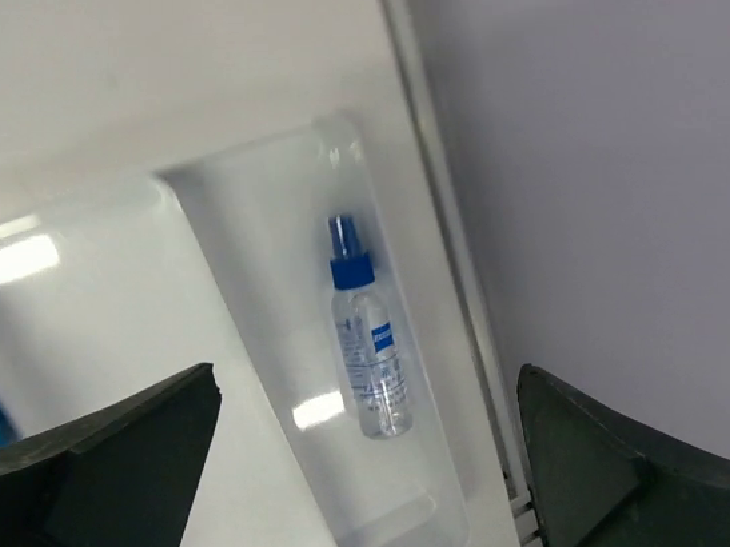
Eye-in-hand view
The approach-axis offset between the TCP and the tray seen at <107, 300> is nine centimetres.
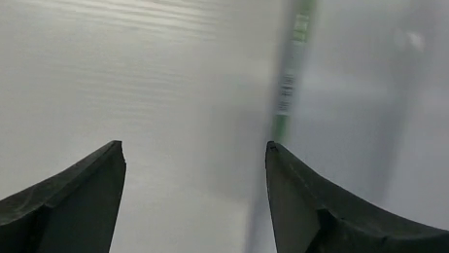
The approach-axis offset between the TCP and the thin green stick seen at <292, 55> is ten centimetres.
